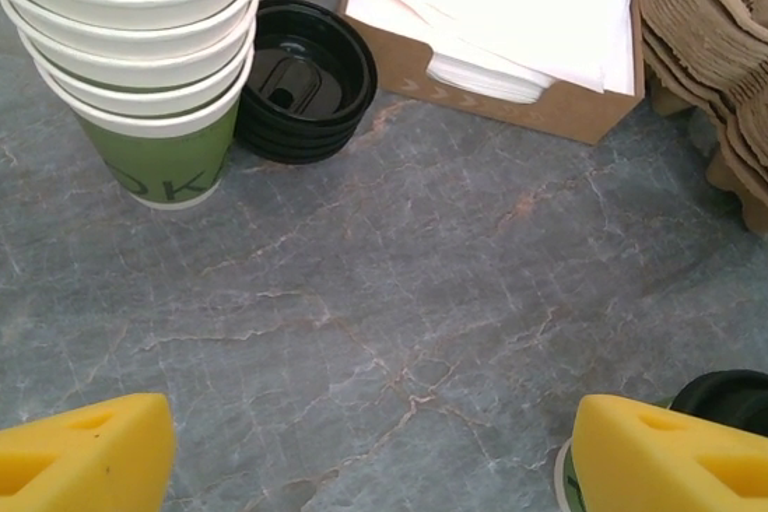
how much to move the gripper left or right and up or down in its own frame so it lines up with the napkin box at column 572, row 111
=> 0.137 meters to the right, then 0.027 meters down
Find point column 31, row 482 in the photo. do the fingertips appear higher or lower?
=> higher
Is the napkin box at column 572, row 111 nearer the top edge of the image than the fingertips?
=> yes
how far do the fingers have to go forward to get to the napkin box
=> 0.304 meters
